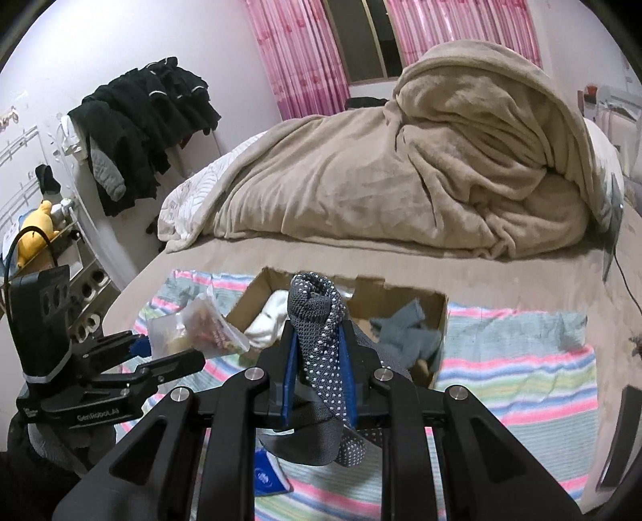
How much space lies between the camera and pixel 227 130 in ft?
6.713

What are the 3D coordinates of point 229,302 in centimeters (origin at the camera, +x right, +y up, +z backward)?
(-16.1, -7.3, -43.0)

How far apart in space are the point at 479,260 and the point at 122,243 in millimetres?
1978

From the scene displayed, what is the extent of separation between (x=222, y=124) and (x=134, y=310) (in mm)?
2102

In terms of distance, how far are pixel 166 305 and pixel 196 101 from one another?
64.61 inches

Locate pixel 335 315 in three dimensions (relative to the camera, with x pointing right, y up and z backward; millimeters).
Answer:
(8, -24, -111)

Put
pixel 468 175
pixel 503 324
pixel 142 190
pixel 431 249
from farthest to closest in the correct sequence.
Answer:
pixel 142 190, pixel 431 249, pixel 468 175, pixel 503 324

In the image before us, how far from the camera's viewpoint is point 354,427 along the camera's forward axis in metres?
0.066

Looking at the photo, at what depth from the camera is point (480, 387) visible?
20.3 centimetres

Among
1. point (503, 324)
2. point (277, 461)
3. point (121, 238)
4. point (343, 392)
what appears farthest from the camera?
point (121, 238)

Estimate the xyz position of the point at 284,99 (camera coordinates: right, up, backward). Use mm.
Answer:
(-396, 1994, -2518)

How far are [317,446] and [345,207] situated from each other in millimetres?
421

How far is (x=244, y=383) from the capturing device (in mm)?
71

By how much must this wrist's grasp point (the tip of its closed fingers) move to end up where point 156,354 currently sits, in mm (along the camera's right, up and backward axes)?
(-135, -40, -35)

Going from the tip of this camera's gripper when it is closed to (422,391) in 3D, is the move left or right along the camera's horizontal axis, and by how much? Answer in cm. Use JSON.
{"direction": "right", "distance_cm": 3.7}

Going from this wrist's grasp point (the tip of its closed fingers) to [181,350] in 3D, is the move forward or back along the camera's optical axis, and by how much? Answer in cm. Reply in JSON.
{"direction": "forward", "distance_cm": 3.5}

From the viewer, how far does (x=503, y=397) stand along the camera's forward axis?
0.177 metres

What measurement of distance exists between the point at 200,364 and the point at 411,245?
0.416 meters

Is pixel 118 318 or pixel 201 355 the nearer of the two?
pixel 201 355

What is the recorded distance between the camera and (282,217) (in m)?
0.536

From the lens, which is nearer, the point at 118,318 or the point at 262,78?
the point at 118,318

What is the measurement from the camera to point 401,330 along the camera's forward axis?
24.2 centimetres

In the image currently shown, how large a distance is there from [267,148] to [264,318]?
0.534 metres

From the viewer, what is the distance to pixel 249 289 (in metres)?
0.333

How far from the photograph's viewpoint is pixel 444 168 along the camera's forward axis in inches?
14.24

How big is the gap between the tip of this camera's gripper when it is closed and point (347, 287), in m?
0.179

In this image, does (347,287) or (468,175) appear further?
(468,175)
